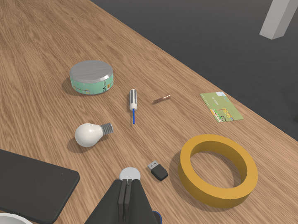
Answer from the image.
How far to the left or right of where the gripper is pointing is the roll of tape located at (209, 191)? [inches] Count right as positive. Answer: +3.4
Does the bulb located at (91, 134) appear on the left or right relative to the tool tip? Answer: left
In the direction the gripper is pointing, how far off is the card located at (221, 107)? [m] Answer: 0.294
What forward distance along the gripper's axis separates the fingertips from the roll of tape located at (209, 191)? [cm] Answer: 11.8
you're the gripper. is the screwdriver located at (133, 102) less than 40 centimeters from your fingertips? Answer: Yep
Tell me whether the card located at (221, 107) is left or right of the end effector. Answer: right
